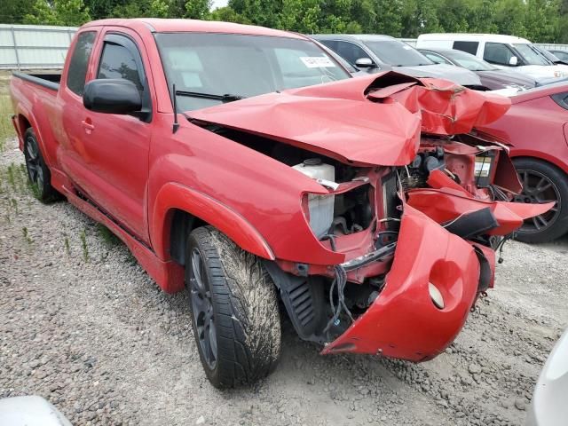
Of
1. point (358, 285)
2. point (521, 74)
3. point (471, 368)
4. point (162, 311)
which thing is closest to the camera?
point (358, 285)

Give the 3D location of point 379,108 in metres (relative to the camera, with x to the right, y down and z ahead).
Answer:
(0.49, -0.54, 2.60)

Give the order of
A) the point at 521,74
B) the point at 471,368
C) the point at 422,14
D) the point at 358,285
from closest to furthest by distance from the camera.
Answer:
the point at 358,285 → the point at 471,368 → the point at 521,74 → the point at 422,14

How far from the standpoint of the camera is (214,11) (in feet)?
75.7

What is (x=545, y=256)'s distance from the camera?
14.3ft

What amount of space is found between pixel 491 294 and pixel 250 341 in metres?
2.09

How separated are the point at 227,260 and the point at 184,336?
0.95m

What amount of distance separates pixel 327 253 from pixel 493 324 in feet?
5.61

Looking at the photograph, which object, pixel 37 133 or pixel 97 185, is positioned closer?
pixel 97 185

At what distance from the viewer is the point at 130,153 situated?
308 centimetres

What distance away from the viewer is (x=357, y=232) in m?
2.44

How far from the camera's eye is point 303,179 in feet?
7.07

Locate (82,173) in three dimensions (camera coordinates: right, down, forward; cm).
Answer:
(-157, -31, 394)

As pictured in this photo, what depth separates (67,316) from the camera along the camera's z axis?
3281mm

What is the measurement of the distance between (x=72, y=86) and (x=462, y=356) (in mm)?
3516

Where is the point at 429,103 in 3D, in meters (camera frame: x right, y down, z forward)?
(0.90, -0.68, 3.11)

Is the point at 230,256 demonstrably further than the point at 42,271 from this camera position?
No

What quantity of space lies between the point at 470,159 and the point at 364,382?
1617mm

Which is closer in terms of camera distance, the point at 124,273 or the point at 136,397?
the point at 136,397

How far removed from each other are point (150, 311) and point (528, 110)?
376cm

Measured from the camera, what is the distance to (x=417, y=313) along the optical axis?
2068mm

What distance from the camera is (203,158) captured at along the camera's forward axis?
97.4 inches

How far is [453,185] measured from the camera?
9.78 ft
